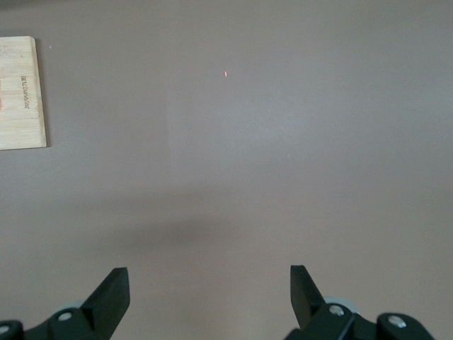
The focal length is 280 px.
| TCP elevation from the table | 0.462 m |
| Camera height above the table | 0.621 m |
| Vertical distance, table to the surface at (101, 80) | 0.000 m |
